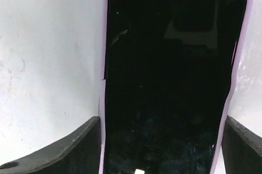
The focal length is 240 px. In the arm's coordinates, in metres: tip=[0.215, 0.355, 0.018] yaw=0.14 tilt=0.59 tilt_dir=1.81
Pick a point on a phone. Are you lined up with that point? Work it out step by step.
Phone: pixel (169, 83)
Spot straight below the gripper: (161, 118)
Offset right in the picture ≈ 0.004 m
Offset up in the picture ≈ 0.024 m
Picture right, in the arm's axes = (cos(yaw), sin(yaw)) = (cos(0.14), sin(0.14)) = (0.990, 0.140)
Picture up, in the arm's axes = (-sin(yaw), cos(yaw)) = (-0.140, 0.990)
Move = offset right × picture right + offset up × picture up = 0.004 × (0.990, 0.140) + 0.024 × (-0.140, 0.990) = (0.001, 0.024) m
Target = tip + move = (0.215, 0.355) + (0.001, 0.024) = (0.216, 0.379) m
Distance to move = √(0.001² + 0.024²) = 0.024 m
Lined up (within 0.02 m)? 0.024 ≥ 0.02, so no
